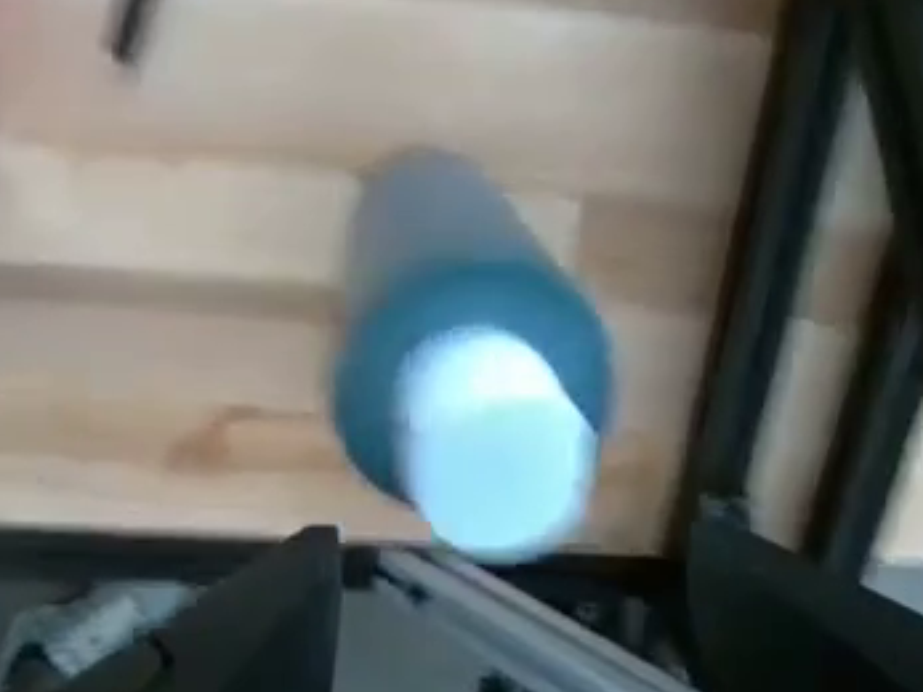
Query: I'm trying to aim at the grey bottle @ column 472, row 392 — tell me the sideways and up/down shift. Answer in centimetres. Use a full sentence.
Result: The in-plane displacement between the gripper axis and the grey bottle @ column 472, row 392 amounts to 0.7 cm left and 1.4 cm up.
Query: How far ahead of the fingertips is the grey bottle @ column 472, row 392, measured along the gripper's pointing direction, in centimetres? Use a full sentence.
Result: Only counting the approach direction, the grey bottle @ column 472, row 392 is forward of the fingertip plane by 2.0 cm.
